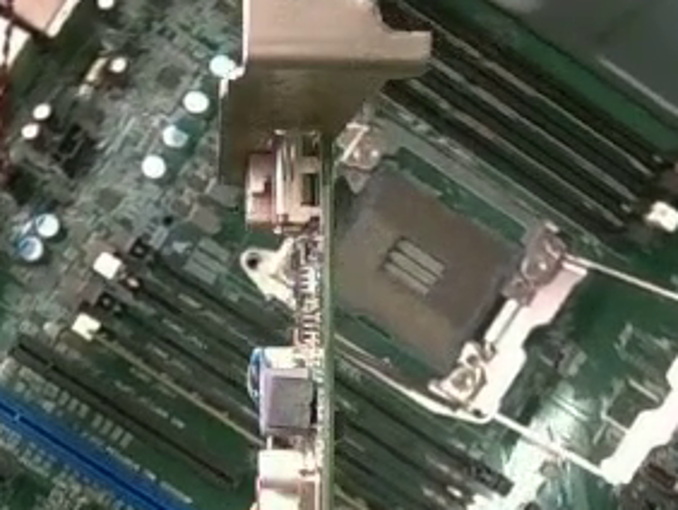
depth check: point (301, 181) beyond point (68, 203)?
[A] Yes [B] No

B

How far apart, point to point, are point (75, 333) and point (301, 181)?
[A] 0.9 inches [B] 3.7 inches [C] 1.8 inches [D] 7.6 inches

D

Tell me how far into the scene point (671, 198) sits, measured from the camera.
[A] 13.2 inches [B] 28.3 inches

A

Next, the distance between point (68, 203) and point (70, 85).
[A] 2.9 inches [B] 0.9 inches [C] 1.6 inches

C

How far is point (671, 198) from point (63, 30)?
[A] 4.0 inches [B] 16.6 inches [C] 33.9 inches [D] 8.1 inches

D

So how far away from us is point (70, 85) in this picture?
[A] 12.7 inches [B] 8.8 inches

A

